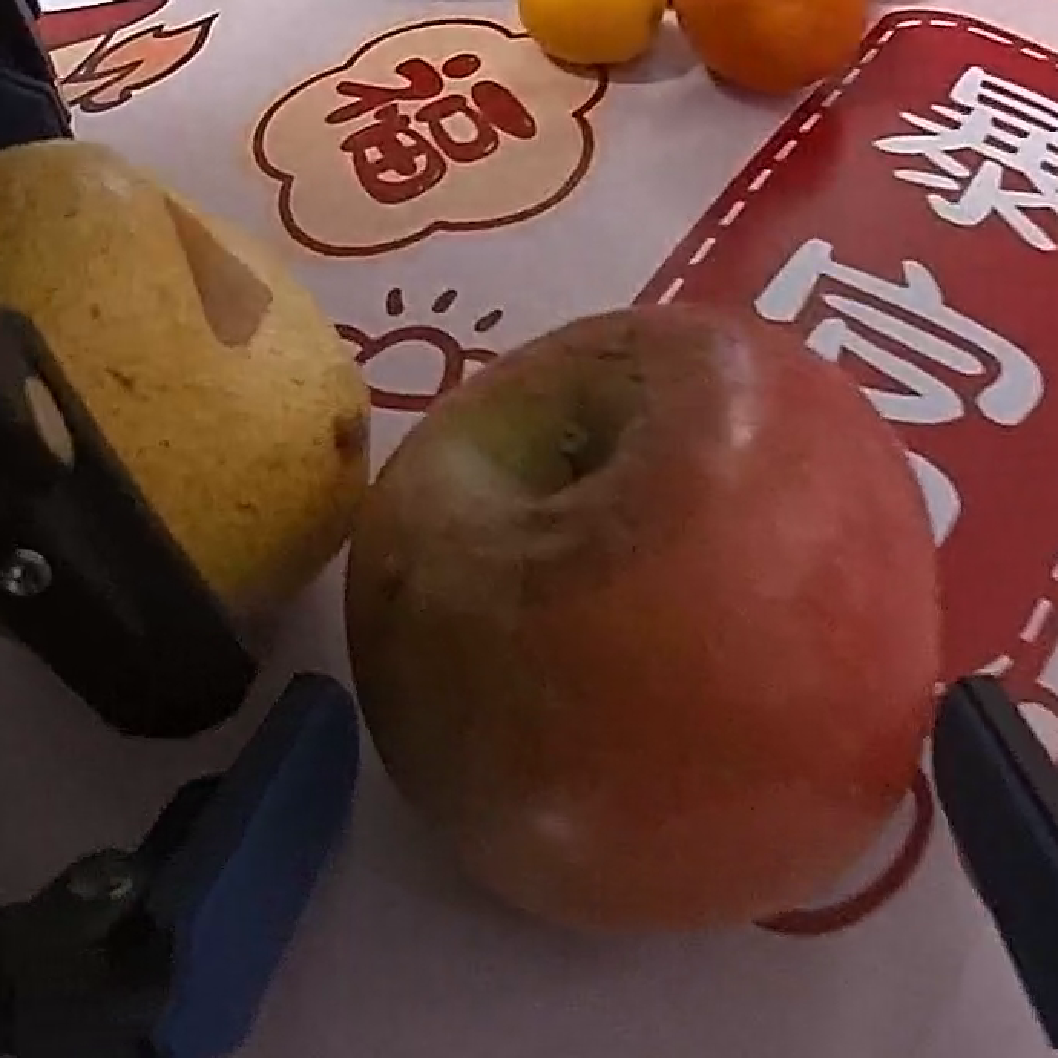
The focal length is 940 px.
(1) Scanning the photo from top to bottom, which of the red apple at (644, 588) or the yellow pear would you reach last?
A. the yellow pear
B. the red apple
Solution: B
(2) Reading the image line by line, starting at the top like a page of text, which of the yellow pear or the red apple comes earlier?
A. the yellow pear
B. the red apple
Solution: A
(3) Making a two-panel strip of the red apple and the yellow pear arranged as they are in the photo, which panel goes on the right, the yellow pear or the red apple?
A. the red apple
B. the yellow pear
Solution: A
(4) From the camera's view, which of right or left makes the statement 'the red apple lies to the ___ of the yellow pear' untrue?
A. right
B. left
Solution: B
